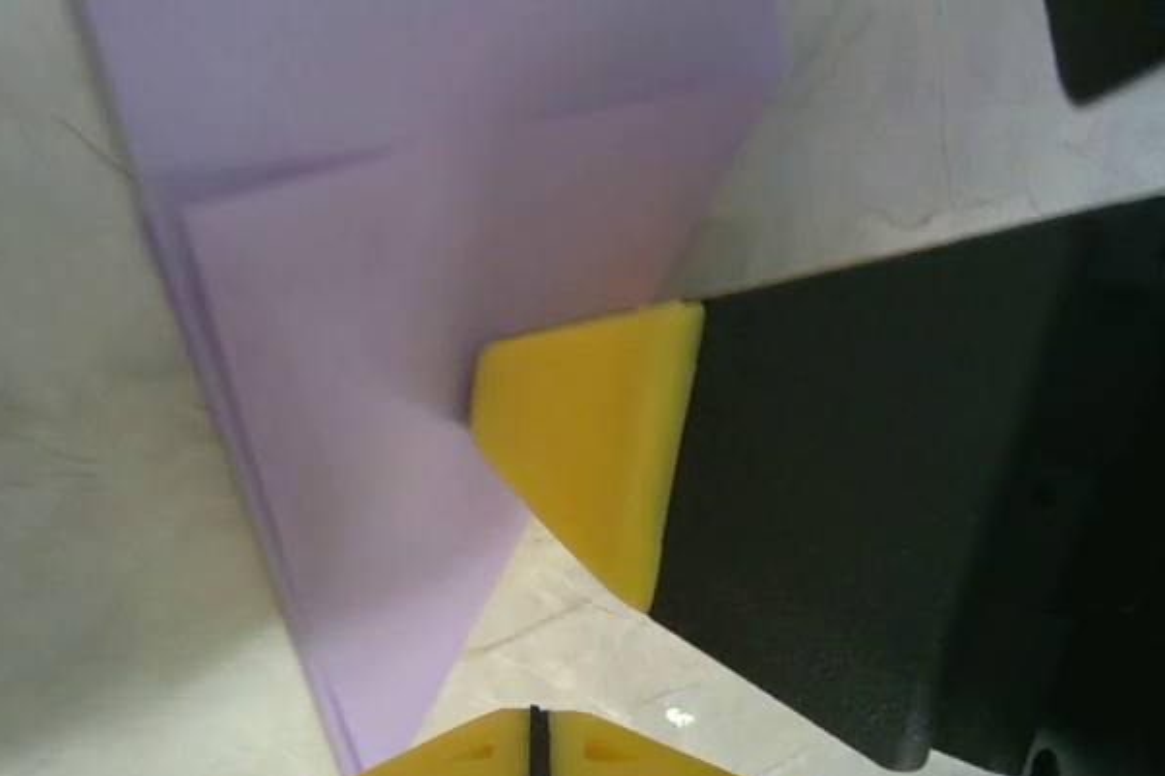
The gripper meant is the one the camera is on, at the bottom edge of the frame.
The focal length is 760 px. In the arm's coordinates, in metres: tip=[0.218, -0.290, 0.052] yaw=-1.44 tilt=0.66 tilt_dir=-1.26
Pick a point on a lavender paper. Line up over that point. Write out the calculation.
Lavender paper: at (411, 351)
Spot straight below the gripper: (406, 634)
Offset right in the picture ≈ 0.003 m
Offset up in the picture ≈ 0.044 m
Picture right, in the arm's axes = (cos(yaw), sin(yaw)) = (cos(-1.44), sin(-1.44)) = (0.130, -0.991)
Picture up, in the arm's axes = (-sin(yaw), cos(yaw)) = (0.991, 0.130)
Move = offset right × picture right + offset up × picture up = 0.003 × (0.130, -0.991) + 0.044 × (0.991, 0.130) = (0.044, 0.003) m
Target = tip + move = (0.218, -0.290) + (0.044, 0.003) = (0.262, -0.287) m
Distance to move = √(0.044² + 0.003²) = 0.044 m
Lined up before the move (within 0.02 m)? 0.044 ≥ 0.02, so no
